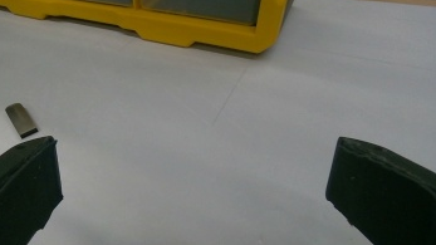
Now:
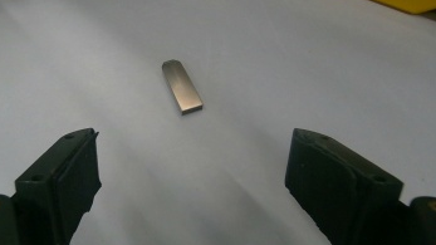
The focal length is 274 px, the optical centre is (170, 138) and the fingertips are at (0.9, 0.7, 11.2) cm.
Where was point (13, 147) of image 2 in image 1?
out of view
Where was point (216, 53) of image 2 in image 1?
[51, 93]
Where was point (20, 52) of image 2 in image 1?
out of view
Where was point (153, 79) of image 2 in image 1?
out of view
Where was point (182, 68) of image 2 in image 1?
[22, 107]
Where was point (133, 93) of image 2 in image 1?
out of view
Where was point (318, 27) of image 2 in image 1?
[129, 64]
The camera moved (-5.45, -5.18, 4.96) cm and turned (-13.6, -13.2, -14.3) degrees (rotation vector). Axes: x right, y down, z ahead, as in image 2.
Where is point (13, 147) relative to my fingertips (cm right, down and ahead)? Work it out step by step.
In image 1: out of view, so can't triangulate
Estimated depth ≈ 14.1 cm
Right of the camera = (x - centre x) · depth / focal length = (13 - 170) · 14.1 / 274 = -8.1 cm
Down from the camera = (y - centre y) · depth / focal length = (147 - 138) · 14.1 / 274 = 0.5 cm
Offset = (right, down, depth) - fingertips = (-8.1, 0.5, 14.1) - (0.9, 0.7, 11.2) = (-9.0, -0.2, 2.9) cm
Between the fingers? no
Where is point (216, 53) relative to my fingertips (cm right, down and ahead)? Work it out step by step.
In image 1: (51, 93)
Lens distortion: small
With the camera's turn undone = (51, 93) rotated by (13.6, 13.2, 14.3) degrees = (136, 7)
Disparity in x = 136 - 216 = -80 px
Pixels from centre = 136 - 170 = -34 px
Depth = (focal length · move right - pixels from centre · move ahead) / disparity = (274 · (-5.45) - (-34) · 4.96) / (-80) = (-1493.3 - (-168.64)) / (-80) = -1324.66 / (-80) = 16.6 cm
Right of the camera = (x - centre x) · depth / focal length = (216 - 170) · 16.6 / 274 = 2.8 cm
Down from the camera = (y - centre y) · depth / focal length = (53 - 138) · 16.6 / 274 = -5.1 cm
Offset = (right, down, depth) - fingertips = (2.8, -5.1, 16.6) - (0.9, 0.7, 11.2) = (1.9, -5.8, 5.4) cm
Between the fingers? no
